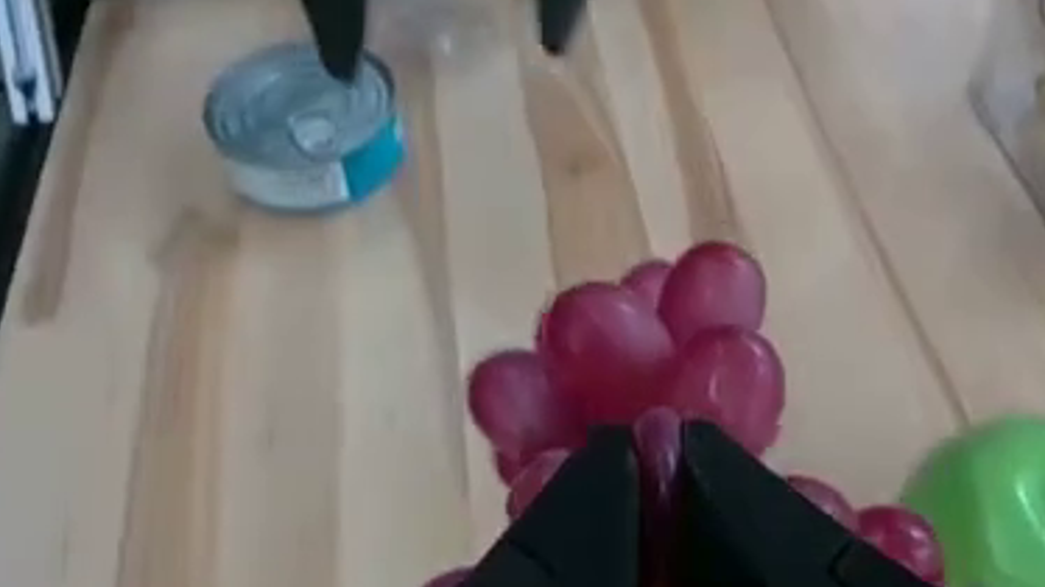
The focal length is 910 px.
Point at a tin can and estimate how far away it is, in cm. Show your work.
Pixel: (303, 127)
Edge pixels: (217, 144), (392, 109)
Size in pixels = sqrt((392 - 217)^2 + (144 - 109)^2) = 178 px
Actual size ≈ 7.7 cm
Depth = focal length * actual size / size in pixels = 910 * 7.7 / 178 = 39.4 cm
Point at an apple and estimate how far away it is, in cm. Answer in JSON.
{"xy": [1043, 507], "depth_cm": 25.6}
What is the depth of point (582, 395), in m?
0.137
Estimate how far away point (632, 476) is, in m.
0.089
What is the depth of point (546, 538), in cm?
7.5
